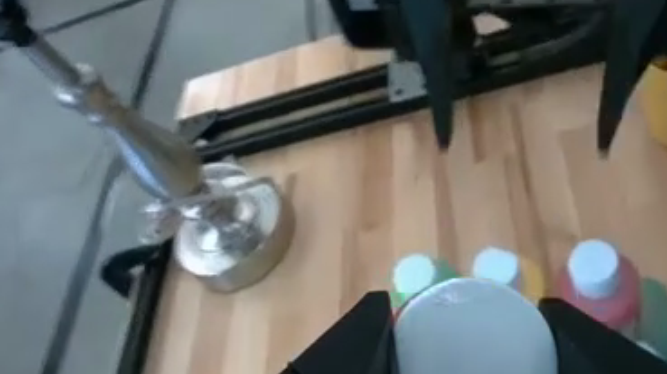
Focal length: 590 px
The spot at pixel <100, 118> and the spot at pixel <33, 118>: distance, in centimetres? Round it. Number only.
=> 268
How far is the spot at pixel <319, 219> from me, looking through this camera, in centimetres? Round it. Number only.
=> 63
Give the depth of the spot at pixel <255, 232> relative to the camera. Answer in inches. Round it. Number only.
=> 24
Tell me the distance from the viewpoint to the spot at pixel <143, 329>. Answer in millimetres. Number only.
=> 631
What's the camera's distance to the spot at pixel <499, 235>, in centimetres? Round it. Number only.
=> 53
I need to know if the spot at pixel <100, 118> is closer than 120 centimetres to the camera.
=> Yes
